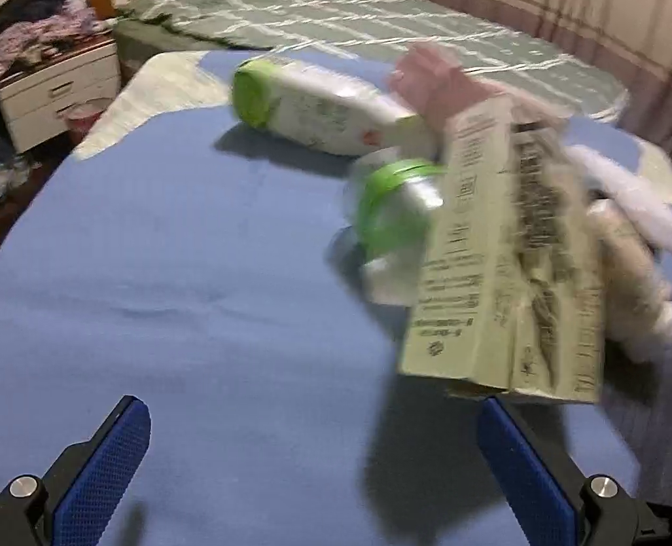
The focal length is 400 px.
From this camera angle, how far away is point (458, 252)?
4.96 inches

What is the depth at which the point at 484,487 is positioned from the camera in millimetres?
133

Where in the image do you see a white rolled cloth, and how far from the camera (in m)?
[631,193], 0.212 m

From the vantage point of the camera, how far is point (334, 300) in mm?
188

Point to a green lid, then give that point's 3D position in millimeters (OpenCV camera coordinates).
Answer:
(254,93), at (-55, -125, 258)

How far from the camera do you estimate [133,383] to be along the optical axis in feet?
0.483

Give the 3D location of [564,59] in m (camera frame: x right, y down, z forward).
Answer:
(1.157, -1.073, 1.574)

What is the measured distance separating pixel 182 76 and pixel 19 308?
27.6cm

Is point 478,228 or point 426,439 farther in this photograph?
point 426,439

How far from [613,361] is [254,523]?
0.636ft

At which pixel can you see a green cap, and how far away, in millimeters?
[392, 213], 178 millimeters

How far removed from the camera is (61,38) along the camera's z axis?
4.140 ft

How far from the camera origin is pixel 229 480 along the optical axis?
12.7 centimetres

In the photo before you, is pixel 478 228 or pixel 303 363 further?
pixel 303 363

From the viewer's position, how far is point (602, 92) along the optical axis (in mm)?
1282

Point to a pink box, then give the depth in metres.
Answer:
[432,78], 0.197 metres

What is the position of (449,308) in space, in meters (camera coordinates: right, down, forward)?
(0.034, 0.010, 0.117)

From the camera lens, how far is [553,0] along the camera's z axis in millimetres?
2103

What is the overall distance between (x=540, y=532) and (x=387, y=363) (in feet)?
0.346

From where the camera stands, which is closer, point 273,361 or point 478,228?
point 478,228

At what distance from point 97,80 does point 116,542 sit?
1.991 meters

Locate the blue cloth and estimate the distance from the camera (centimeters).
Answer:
[180,285], 18.5 centimeters

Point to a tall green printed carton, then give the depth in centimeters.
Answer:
(508, 266), 11.5 centimeters
